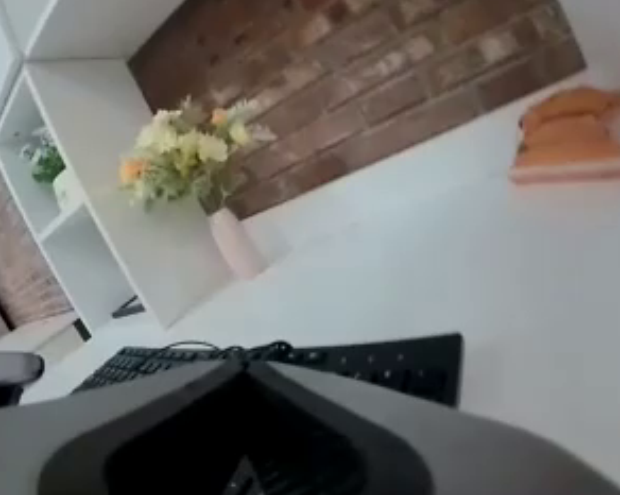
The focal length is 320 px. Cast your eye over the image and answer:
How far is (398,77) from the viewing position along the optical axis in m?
0.50

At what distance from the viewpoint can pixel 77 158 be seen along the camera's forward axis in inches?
15.79

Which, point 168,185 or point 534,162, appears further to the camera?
point 168,185

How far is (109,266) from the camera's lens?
64.9 cm

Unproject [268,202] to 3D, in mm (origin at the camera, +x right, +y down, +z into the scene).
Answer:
(-88, -95, 680)

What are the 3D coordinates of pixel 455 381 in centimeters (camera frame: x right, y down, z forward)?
(7.5, 6.9, 16.0)

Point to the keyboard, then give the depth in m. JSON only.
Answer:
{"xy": [383, 364], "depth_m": 0.195}

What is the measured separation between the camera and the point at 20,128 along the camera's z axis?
0.47 meters

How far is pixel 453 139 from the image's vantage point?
43.9 cm

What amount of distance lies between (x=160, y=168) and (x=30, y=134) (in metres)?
0.46

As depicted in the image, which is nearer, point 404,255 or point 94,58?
point 404,255

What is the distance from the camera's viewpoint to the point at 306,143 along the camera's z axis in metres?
0.60

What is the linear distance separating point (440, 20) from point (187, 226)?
567mm

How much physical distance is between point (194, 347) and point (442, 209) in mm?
379

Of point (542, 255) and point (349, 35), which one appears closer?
point (542, 255)

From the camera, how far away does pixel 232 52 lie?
54.5 centimetres

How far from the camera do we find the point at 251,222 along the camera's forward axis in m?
0.61

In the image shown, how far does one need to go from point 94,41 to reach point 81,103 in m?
0.12
